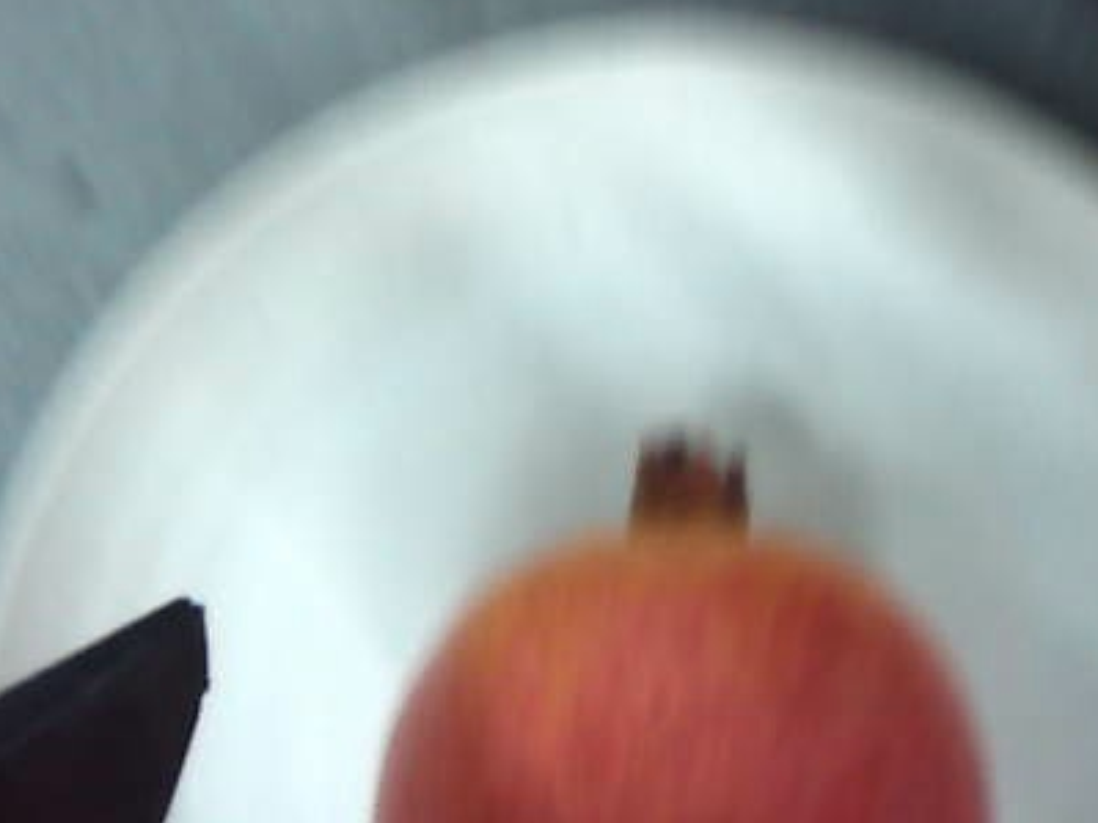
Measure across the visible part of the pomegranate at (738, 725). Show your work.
Actual span ≈ 6.3 cm
Endpoints: (397, 725), (970, 725)
Span in the image = 970 - 397 = 573 px
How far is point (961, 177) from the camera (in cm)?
18.7
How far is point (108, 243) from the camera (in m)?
0.203
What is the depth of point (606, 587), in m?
0.134
